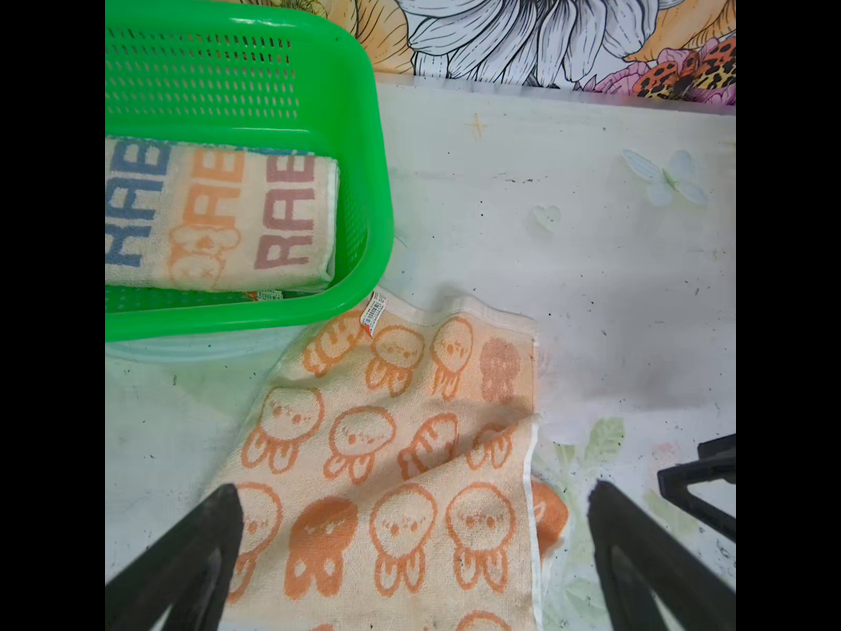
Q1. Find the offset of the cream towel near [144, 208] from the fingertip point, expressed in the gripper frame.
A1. You'd move 21.5 centimetres to the left, 2.4 centimetres up and 22.7 centimetres forward.

